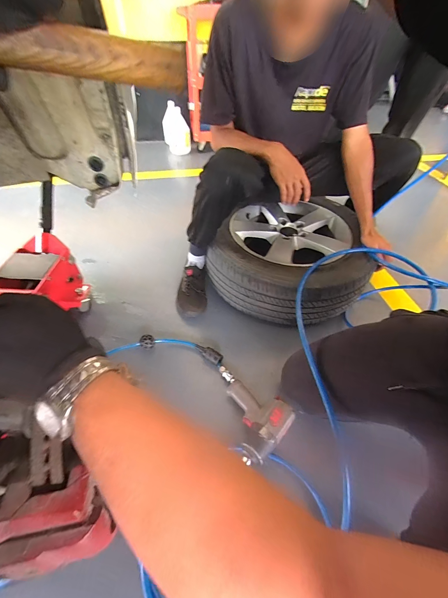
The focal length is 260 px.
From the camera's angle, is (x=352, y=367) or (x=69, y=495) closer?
(x=69, y=495)

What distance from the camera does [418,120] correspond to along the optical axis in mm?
1031

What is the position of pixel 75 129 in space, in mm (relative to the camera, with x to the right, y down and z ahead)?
(-227, -258, 398)

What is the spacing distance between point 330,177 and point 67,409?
0.96 m

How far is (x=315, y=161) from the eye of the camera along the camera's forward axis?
854mm

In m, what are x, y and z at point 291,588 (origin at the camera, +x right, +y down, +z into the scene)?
(0.038, 0.166, 0.150)

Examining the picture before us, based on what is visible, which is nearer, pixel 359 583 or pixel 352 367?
pixel 359 583

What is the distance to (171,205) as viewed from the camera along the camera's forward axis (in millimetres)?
1603

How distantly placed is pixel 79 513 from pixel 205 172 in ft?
2.23

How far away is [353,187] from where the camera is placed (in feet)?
2.91

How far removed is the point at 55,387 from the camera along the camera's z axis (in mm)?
202

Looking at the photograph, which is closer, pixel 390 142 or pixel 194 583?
pixel 194 583

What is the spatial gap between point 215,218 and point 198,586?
0.74 metres

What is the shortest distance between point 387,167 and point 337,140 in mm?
220

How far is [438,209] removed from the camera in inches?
60.39

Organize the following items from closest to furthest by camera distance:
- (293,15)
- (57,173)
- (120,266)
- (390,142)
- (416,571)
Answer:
1. (416,571)
2. (293,15)
3. (57,173)
4. (390,142)
5. (120,266)

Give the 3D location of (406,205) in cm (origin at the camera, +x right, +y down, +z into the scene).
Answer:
(103.3, -52.9, 151.8)

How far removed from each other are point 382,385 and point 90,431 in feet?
1.66

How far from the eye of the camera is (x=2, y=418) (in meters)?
0.26

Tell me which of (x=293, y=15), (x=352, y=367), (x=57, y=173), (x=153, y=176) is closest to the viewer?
(x=293, y=15)

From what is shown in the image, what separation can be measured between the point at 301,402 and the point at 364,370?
203 mm

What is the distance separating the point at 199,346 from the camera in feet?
2.74

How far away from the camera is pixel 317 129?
34.58 inches
